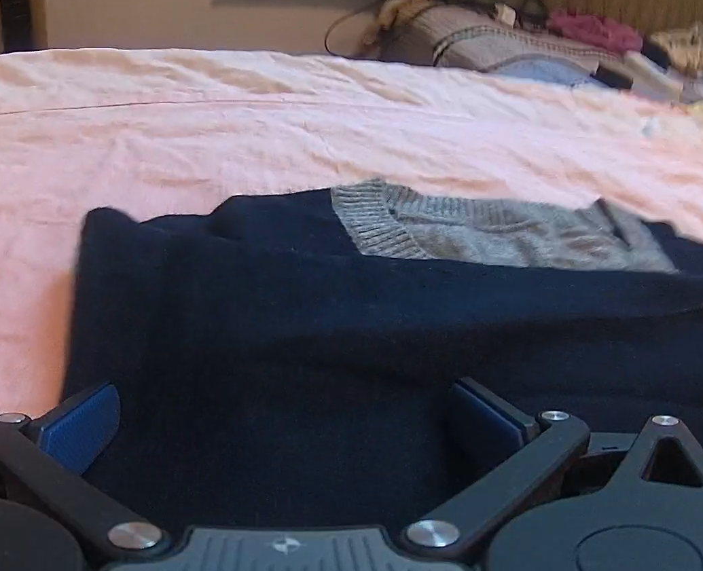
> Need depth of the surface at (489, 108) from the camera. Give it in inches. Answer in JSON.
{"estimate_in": 15.3}
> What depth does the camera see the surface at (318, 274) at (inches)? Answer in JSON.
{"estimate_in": 6.9}
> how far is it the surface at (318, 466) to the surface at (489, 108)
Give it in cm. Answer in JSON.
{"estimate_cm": 34.9}
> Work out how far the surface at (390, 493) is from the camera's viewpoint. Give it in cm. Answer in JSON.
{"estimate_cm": 12.0}
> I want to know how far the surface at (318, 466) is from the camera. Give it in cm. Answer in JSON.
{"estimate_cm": 12.2}
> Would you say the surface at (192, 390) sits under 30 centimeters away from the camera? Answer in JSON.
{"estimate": true}
